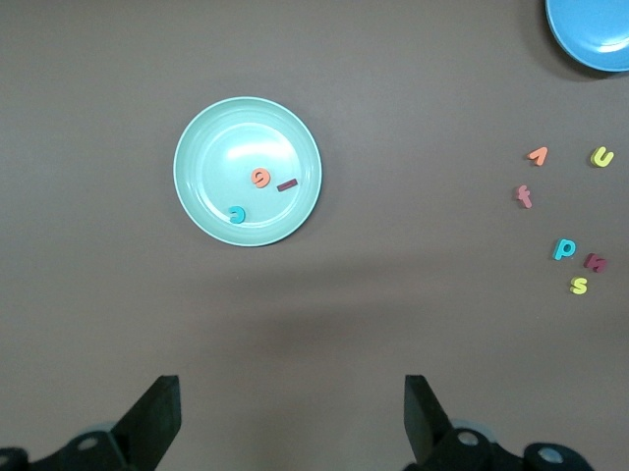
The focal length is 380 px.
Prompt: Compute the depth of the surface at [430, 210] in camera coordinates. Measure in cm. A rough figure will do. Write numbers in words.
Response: Fifty-four centimetres

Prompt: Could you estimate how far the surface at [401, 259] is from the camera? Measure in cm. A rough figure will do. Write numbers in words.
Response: Fifty-five centimetres

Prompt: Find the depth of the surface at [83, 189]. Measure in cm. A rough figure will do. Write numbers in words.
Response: Fifty-three centimetres

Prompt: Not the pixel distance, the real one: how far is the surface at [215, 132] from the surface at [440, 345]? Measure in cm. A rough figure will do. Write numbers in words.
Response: Forty-five centimetres

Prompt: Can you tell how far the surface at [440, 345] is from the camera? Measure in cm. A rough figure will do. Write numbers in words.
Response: Fifty-seven centimetres

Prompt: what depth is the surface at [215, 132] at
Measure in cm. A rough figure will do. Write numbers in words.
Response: Fifty-two centimetres

